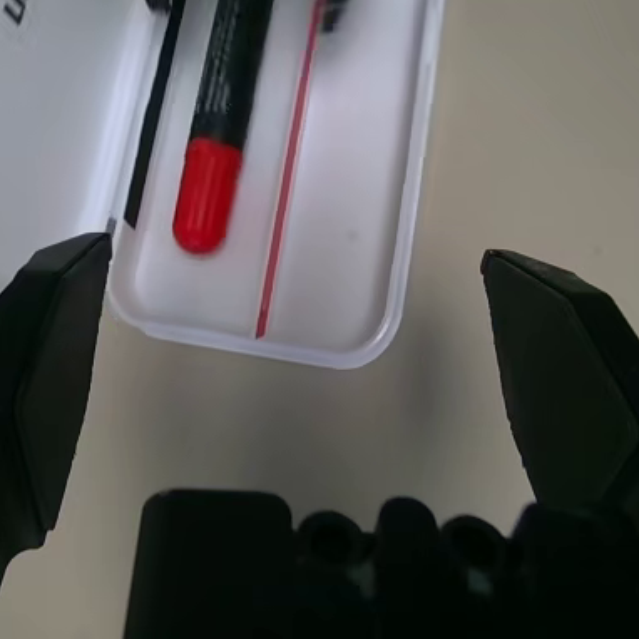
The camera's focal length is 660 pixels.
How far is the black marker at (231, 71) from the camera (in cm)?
21.2
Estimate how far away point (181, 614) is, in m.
0.053
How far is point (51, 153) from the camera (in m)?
0.190
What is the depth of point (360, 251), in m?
0.197
